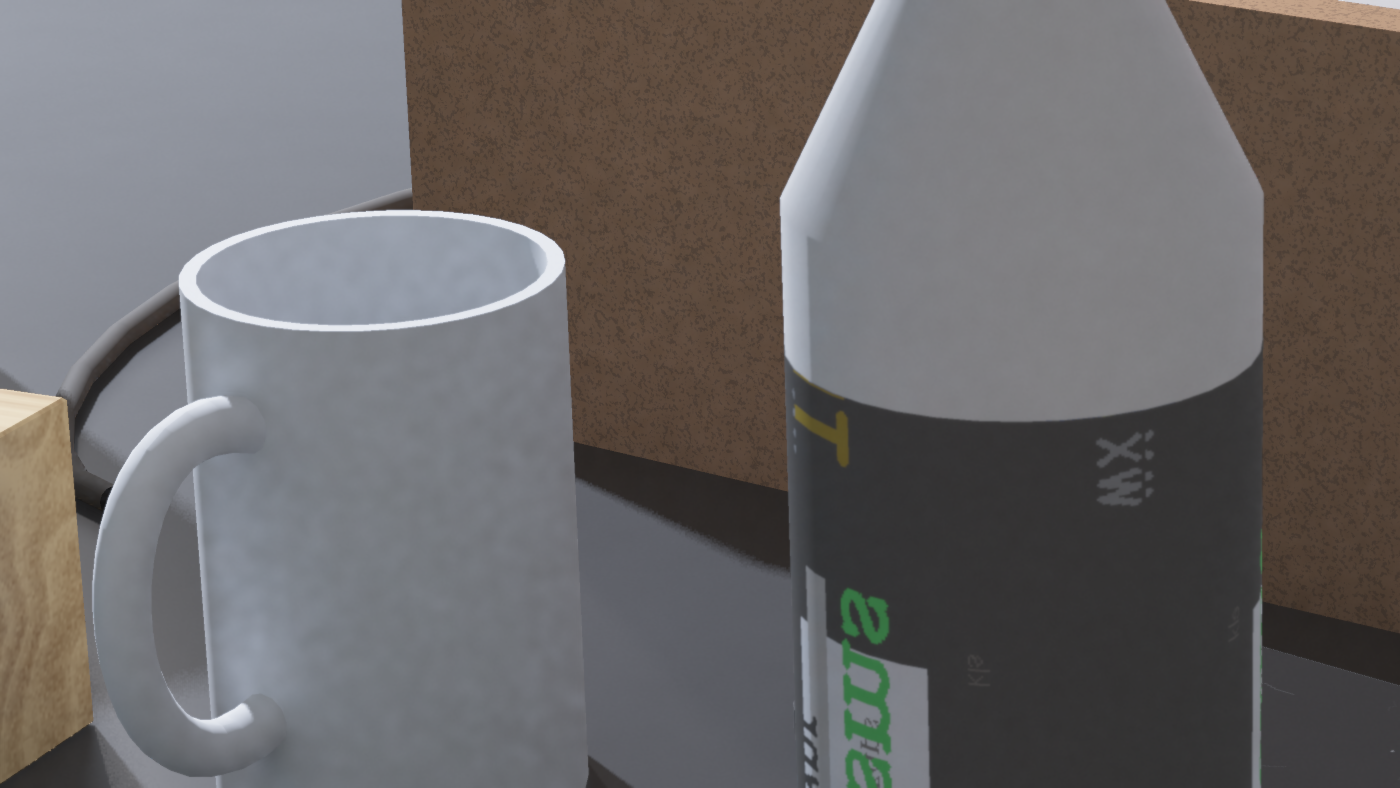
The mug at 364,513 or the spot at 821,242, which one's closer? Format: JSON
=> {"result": "spot at 821,242"}
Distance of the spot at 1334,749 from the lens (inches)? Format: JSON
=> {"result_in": 33.6}
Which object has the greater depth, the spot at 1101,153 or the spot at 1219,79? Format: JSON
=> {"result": "spot at 1219,79"}
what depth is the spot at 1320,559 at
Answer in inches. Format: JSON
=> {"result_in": 36.6}
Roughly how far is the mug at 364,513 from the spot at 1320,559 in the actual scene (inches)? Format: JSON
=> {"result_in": 8.3}
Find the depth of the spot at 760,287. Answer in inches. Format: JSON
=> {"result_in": 39.2}
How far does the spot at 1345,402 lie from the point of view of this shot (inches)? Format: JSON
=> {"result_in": 36.1}
